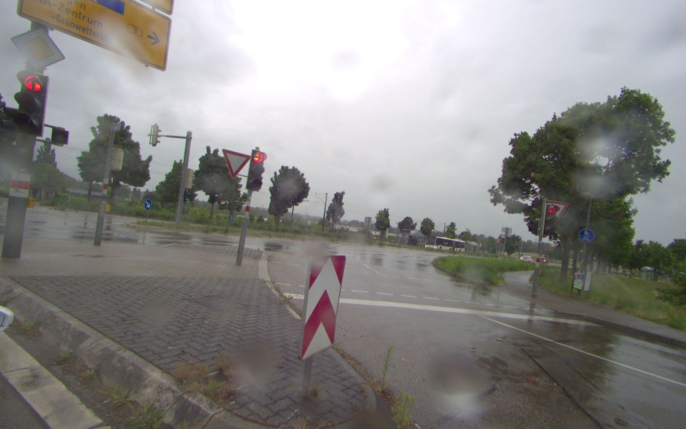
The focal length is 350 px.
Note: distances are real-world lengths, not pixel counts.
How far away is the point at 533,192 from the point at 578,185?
82.6 inches

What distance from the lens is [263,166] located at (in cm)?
1019

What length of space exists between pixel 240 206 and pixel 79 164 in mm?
29061

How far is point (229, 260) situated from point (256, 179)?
273 centimetres

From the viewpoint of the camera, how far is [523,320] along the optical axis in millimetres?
8641

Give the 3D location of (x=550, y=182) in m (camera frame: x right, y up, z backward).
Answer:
(9.75, 1.90, -16.68)

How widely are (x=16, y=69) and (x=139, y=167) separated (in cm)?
3498

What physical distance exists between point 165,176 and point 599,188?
56416 millimetres

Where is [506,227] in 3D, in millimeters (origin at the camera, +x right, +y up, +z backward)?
(13542, -289, -29471)

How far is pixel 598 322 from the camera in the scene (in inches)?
396

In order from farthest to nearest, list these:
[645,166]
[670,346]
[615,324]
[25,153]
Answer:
[25,153] > [645,166] > [615,324] > [670,346]

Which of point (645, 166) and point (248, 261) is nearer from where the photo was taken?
point (248, 261)

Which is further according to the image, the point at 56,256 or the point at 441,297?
the point at 441,297

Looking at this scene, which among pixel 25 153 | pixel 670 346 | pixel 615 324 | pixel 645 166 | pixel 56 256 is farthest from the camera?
pixel 25 153

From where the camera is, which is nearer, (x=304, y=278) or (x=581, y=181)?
(x=304, y=278)

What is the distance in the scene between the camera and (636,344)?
7741 millimetres

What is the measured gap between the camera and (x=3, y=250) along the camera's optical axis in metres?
6.73

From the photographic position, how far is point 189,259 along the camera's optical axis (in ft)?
33.5

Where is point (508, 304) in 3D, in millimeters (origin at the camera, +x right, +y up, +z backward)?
(5075, -2407, -10940)

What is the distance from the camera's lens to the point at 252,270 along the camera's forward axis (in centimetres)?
1006

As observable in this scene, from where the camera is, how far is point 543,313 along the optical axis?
1031cm

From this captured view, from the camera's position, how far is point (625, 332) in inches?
364

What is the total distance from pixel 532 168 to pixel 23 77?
19.7 meters
